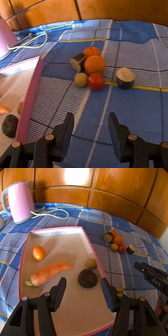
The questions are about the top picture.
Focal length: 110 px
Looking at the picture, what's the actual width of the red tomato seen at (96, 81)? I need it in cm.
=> 3.1cm
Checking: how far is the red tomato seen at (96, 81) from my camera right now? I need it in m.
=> 0.194m
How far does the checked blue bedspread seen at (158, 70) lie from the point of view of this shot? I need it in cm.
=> 20.7cm
